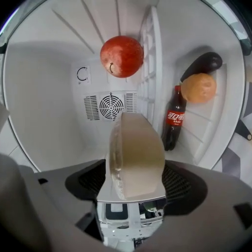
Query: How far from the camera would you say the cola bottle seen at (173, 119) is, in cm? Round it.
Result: 22 centimeters from the camera.
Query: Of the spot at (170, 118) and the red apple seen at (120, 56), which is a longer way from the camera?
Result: the spot at (170, 118)
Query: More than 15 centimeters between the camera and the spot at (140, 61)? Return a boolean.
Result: false
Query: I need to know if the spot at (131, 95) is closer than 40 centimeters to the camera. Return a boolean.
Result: true
